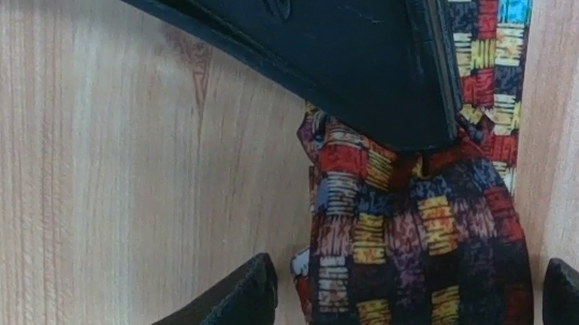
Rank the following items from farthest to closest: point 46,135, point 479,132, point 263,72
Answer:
point 46,135 > point 479,132 > point 263,72

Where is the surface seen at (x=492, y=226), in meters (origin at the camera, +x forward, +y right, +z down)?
(0.131, 0.039, 0.012)

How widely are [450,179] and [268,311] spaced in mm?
44

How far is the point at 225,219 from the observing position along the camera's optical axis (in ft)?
0.516

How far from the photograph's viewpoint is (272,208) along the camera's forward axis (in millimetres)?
155

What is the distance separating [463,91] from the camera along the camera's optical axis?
140mm

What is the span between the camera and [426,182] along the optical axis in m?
0.135

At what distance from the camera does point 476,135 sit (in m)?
0.140

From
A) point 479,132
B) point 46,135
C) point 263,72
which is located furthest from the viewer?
point 46,135

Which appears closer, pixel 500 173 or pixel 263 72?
pixel 263 72

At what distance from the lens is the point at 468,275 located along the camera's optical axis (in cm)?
13.1

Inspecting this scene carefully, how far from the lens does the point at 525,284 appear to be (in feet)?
0.431

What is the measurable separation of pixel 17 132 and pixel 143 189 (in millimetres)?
30

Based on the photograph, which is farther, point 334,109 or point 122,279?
point 122,279

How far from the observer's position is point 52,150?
6.39 inches

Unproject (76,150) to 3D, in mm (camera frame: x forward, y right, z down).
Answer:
(161, -45, -2)

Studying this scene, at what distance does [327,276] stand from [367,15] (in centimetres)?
5.2

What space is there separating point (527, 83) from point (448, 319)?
0.051 meters

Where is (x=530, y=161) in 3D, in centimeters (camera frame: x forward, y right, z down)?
(14.2, 5.1, 0.0)

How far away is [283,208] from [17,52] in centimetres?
6.5

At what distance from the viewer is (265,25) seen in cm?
11.4
